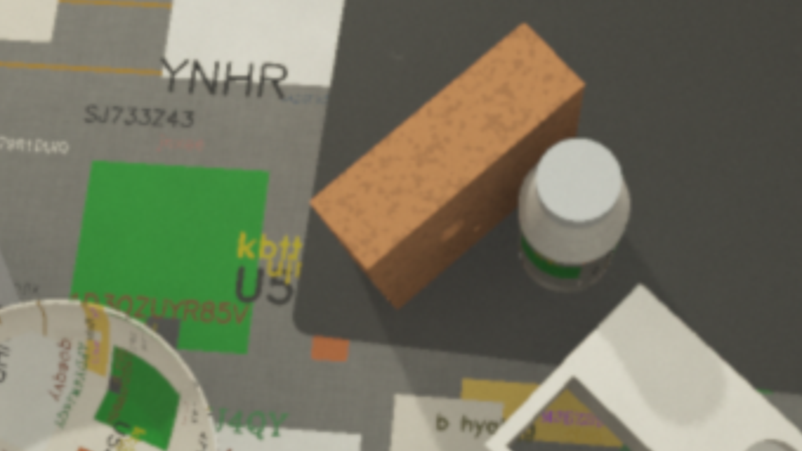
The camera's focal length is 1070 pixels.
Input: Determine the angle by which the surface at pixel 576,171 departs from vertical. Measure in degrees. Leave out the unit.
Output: 90
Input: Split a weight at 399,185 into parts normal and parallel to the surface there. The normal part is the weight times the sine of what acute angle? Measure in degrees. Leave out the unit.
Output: 90
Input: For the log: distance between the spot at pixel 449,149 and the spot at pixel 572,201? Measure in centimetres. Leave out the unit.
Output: 5.3
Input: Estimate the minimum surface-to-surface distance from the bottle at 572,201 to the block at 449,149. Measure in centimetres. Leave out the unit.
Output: 0.7
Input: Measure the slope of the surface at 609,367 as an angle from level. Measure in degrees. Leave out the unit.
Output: 0
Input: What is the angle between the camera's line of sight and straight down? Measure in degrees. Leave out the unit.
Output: 15
